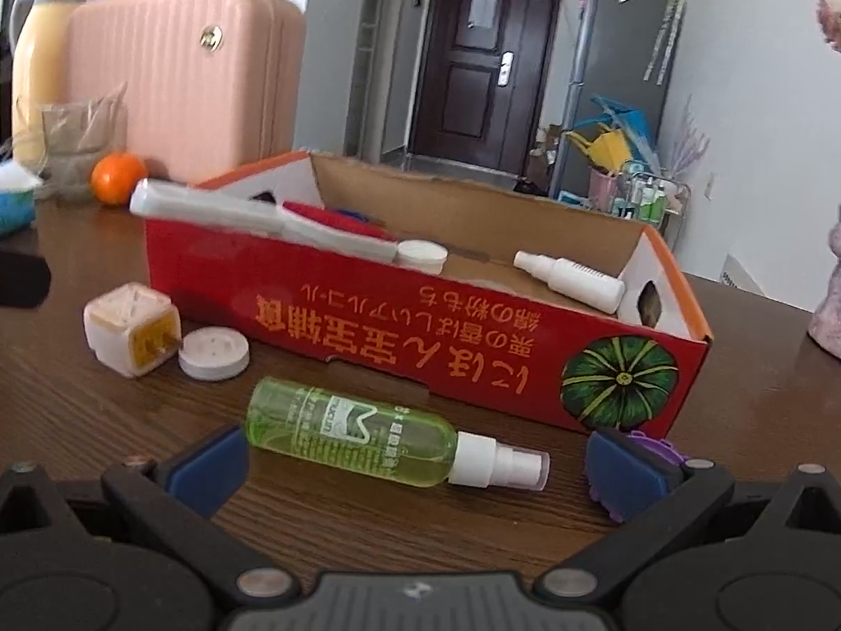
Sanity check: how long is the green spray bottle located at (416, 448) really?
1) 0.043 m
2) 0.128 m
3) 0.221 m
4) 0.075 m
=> 2)
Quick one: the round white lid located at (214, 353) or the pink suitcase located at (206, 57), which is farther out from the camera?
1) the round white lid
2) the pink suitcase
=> 2)
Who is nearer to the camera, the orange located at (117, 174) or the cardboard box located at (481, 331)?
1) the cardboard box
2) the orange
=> 1)
